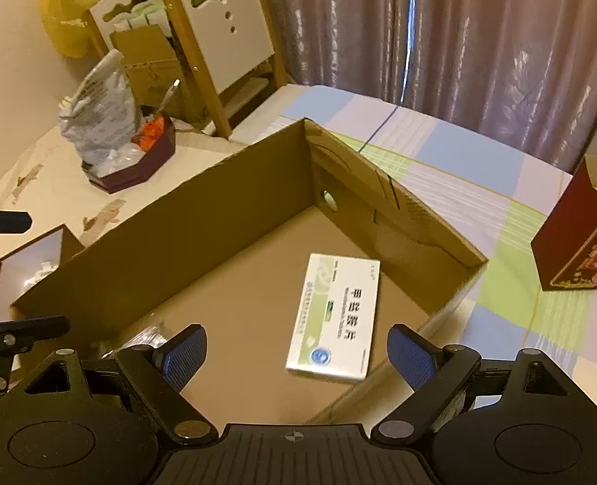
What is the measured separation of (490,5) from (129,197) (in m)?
1.356

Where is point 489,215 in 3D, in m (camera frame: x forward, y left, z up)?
(0.384, -0.237, 0.033)

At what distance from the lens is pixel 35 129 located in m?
1.114

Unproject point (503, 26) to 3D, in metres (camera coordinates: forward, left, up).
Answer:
(0.910, -0.744, 0.783)

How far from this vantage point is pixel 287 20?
1.326 metres

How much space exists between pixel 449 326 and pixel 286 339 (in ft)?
0.534

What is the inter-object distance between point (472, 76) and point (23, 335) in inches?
58.78

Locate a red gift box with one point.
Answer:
[593,241]

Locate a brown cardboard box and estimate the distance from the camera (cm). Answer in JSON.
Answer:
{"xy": [183, 250], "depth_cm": 33.1}

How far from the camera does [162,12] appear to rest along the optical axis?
0.762 meters

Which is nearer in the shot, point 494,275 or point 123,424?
point 123,424

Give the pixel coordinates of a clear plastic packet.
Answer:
(142, 338)

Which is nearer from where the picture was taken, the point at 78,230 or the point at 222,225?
the point at 222,225

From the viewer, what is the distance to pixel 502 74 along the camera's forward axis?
1062 millimetres

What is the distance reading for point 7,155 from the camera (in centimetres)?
104.1

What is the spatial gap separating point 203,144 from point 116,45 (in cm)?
46.8

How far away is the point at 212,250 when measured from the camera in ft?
1.175

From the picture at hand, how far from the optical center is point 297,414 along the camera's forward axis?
11.17 inches

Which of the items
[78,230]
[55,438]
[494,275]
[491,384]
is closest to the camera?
[55,438]

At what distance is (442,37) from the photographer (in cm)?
108.7
